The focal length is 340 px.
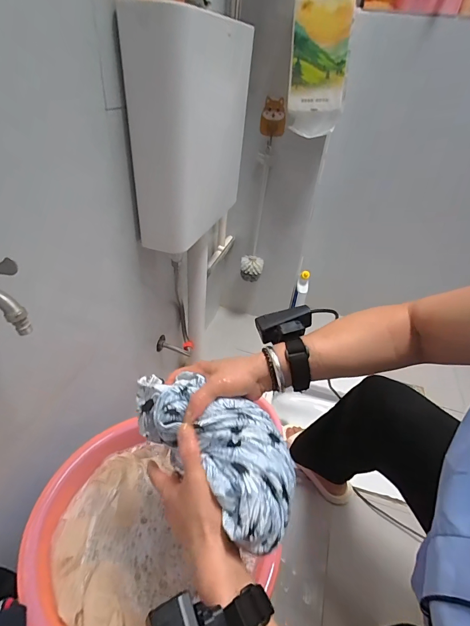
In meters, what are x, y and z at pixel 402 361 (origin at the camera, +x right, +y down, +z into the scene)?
(0.197, 0.057, 0.401)

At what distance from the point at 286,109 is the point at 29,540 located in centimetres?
102.0

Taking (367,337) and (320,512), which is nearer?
(367,337)

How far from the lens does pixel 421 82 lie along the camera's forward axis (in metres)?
0.950

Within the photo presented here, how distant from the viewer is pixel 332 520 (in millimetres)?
793

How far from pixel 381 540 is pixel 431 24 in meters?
1.320

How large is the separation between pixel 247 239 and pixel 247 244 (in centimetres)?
2.8

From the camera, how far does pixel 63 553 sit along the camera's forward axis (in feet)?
1.540

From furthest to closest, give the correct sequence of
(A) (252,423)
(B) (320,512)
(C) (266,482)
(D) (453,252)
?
1. (D) (453,252)
2. (B) (320,512)
3. (A) (252,423)
4. (C) (266,482)

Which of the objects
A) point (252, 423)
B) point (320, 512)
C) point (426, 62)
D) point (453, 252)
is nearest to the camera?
point (252, 423)

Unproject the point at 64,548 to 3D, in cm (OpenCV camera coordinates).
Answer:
(-23.7, 32.8, 47.4)

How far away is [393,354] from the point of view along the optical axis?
0.391m

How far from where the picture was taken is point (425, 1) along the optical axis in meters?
1.088

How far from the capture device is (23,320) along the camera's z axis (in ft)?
1.260

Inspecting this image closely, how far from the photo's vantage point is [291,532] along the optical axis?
2.503ft

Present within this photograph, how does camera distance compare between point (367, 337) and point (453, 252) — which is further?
point (453, 252)

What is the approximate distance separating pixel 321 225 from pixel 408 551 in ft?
3.320

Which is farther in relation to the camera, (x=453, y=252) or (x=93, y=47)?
(x=453, y=252)

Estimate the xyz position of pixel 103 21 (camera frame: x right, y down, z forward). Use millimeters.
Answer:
(-178, -394, 461)

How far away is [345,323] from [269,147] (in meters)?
0.769

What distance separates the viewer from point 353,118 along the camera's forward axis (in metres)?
0.961

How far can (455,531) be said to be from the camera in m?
0.219

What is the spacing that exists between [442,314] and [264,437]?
0.231m
